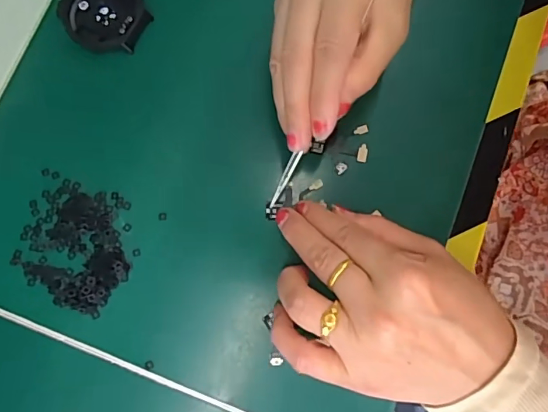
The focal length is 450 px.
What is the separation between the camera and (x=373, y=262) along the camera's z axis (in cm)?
21.1

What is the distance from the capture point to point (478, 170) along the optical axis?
0.269m

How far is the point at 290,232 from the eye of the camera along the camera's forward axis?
24.5 cm

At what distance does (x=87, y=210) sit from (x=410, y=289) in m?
0.183

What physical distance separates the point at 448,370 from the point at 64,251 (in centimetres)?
21.3

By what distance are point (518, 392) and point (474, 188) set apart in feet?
0.367

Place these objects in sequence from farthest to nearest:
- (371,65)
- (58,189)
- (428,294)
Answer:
1. (58,189)
2. (371,65)
3. (428,294)

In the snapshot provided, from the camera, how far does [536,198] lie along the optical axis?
394mm

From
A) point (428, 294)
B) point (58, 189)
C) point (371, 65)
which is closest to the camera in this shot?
point (428, 294)

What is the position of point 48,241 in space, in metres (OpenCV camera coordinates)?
(-0.130, 0.020, 0.257)

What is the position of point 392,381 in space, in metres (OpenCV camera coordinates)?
(0.056, 0.082, 0.214)

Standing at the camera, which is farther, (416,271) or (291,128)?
(291,128)

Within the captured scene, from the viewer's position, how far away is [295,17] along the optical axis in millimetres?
213

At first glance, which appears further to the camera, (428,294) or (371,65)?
(371,65)

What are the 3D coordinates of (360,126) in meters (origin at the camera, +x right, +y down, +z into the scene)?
(0.053, -0.049, 0.271)

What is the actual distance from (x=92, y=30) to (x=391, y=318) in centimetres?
24.5

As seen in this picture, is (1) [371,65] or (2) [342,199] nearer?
(1) [371,65]

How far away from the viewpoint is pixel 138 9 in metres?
0.274

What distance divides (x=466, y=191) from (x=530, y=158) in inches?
6.85

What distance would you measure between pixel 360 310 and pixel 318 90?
10.6cm

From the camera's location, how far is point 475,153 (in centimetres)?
27.0

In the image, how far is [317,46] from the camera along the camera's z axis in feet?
0.688

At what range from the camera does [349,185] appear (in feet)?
0.871
